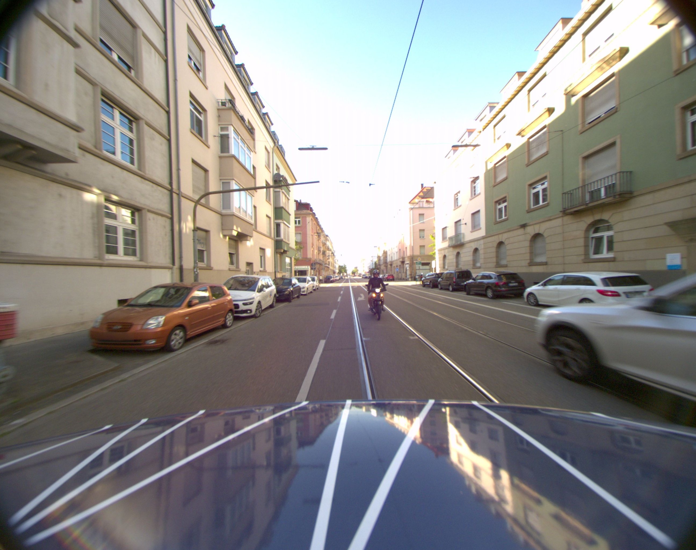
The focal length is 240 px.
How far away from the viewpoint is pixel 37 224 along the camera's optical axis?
594 centimetres

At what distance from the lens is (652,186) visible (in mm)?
9984

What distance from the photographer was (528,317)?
30.1 feet

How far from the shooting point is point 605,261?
39.8ft

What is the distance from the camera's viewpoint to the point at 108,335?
4842 mm

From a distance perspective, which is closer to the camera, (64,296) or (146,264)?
(64,296)

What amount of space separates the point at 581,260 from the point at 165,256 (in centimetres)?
2017

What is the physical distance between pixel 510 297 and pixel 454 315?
6296 mm

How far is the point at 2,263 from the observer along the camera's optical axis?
208 inches

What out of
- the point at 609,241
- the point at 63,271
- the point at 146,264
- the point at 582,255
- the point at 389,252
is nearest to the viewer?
the point at 63,271

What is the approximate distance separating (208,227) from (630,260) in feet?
66.2

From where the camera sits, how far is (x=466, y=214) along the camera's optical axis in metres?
25.8

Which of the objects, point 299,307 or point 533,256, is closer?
point 299,307

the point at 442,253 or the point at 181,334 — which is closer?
the point at 181,334

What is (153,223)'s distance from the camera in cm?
949

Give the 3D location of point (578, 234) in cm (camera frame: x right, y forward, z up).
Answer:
(1238, 1320, 235)

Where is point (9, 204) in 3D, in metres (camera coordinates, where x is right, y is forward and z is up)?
(-7.60, 5.47, 1.64)

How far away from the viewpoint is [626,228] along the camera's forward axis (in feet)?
35.8

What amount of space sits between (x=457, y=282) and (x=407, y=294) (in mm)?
4396

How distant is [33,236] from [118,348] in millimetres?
4024

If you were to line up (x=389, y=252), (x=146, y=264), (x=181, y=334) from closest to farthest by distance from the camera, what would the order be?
(x=181, y=334), (x=146, y=264), (x=389, y=252)

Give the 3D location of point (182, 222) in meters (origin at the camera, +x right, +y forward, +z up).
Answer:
(-7.61, 11.14, 2.52)

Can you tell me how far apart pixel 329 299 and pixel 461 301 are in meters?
8.34
